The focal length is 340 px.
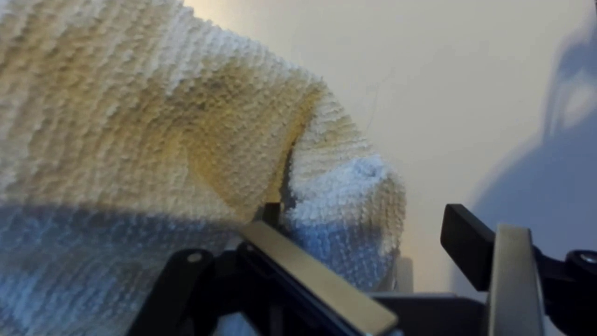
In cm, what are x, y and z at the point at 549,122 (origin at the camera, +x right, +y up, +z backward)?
(17.1, 3.2, -23.4)

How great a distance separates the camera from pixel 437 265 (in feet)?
0.707

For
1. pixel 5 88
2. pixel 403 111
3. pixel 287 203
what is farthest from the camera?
pixel 403 111

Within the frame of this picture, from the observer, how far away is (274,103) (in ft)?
0.450

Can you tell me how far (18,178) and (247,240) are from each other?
0.065 meters

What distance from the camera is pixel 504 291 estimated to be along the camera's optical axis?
88 millimetres

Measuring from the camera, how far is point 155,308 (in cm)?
8.3

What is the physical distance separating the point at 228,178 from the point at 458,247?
0.103 metres

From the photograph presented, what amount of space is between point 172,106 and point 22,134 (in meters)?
0.040

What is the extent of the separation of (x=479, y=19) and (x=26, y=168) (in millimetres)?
237

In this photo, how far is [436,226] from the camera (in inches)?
8.36

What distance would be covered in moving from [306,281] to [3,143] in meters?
0.085

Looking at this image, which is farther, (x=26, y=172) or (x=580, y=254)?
(x=580, y=254)

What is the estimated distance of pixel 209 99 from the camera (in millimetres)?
120

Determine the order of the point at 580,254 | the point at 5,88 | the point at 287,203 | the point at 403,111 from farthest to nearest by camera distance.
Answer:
1. the point at 403,111
2. the point at 287,203
3. the point at 580,254
4. the point at 5,88

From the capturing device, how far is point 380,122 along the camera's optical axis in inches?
7.65

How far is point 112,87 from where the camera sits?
10.1 centimetres

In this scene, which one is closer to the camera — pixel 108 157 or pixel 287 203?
pixel 108 157

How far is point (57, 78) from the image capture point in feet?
0.306

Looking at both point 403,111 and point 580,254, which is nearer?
point 580,254

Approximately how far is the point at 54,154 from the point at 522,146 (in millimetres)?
255

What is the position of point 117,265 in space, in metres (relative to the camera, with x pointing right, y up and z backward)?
(-0.059, -0.031, -0.111)

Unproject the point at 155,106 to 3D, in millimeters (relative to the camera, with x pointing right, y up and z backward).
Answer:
(-46, 20, -109)
